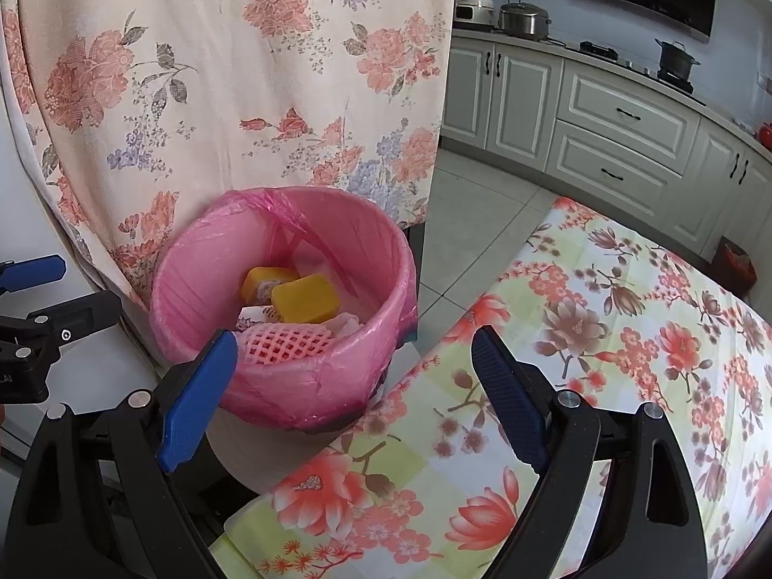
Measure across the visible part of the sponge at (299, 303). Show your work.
Actual size ~ 6.7 cm
Edge pixels: (276, 311), (336, 292)
Size in the image = sqrt((336 - 276)**2 + (311 - 292)**2) = 63 px
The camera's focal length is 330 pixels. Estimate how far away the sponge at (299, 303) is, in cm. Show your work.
Distance = focal length * actual size / size in the image = 330 * 6.7 / 63 = 35.1 cm
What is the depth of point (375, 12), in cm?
40.6
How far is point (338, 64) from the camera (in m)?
0.409
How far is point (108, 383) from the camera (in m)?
0.327
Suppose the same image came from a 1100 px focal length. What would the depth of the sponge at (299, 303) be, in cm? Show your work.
Distance = focal length * actual size / size in the image = 1100 * 6.7 / 63 = 117.0 cm
